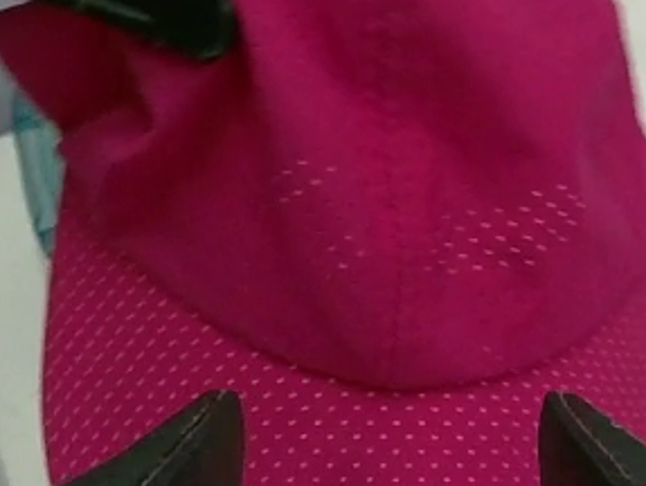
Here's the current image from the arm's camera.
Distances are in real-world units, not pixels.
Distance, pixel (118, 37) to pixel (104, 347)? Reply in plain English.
The actual distance between pixel (118, 37) and pixel (104, 347) is close to 6.7 centimetres.

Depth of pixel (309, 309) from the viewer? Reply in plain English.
Looking through the camera, pixel (309, 309) is about 17.9 centimetres away.

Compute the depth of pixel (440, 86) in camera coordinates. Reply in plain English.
The depth of pixel (440, 86) is 17.1 centimetres.

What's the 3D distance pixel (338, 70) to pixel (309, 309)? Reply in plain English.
From pixel (338, 70) to pixel (309, 309) it is 4.7 centimetres.

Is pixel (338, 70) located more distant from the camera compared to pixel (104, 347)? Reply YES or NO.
NO

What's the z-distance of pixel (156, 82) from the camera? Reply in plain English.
The distance from the camera to pixel (156, 82) is 17.7 centimetres.

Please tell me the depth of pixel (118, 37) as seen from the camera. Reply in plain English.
From the viewpoint of this photo, pixel (118, 37) is 18.1 centimetres away.

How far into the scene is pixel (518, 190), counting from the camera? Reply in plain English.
Pixel (518, 190) lies at roughly 18.0 centimetres from the camera.

